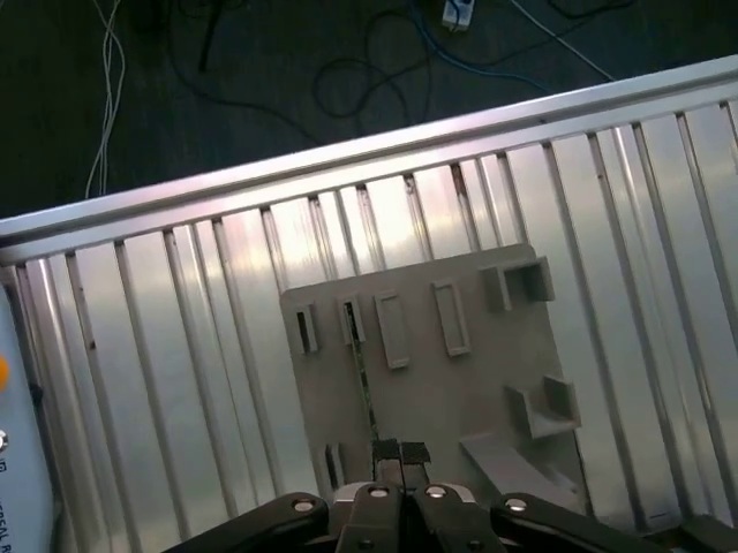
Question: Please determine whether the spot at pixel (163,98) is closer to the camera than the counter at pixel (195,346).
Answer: no

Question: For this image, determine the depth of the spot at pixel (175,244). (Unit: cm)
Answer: 37.0 cm

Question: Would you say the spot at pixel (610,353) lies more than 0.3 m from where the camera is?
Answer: yes

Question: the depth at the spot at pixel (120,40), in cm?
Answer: 118.6 cm

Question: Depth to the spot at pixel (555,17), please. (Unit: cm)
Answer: 123.6 cm

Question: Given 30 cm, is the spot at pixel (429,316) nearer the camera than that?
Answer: no

